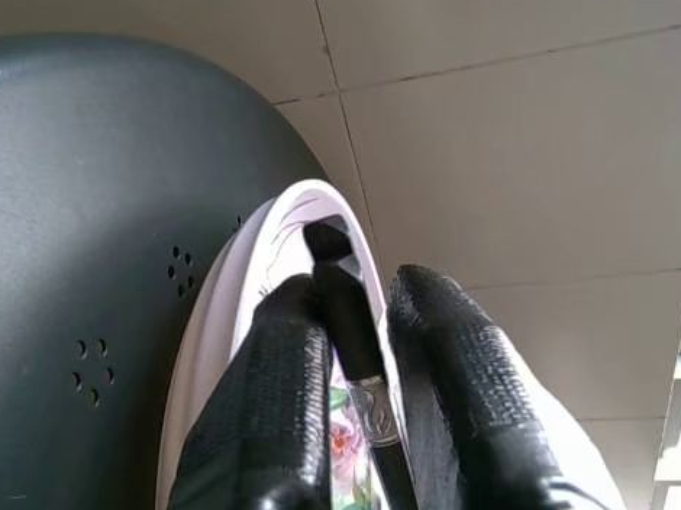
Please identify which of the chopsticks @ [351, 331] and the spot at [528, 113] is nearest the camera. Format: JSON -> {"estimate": "chopsticks @ [351, 331]"}
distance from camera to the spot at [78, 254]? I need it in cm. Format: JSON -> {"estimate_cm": 14.5}
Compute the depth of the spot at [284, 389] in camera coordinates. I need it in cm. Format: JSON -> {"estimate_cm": 6.6}
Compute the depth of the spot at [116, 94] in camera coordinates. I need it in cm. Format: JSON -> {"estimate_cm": 17.0}
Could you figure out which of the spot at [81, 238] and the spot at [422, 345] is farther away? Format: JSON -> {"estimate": "spot at [81, 238]"}
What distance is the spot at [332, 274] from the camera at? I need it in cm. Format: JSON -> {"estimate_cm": 9.5}
